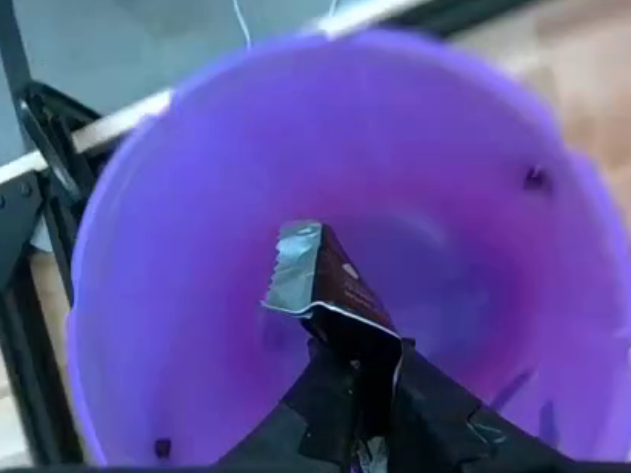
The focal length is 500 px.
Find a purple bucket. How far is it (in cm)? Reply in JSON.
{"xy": [363, 131], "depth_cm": 19.7}
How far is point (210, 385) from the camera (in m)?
0.223
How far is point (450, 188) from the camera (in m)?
0.213
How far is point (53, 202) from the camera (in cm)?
29.6
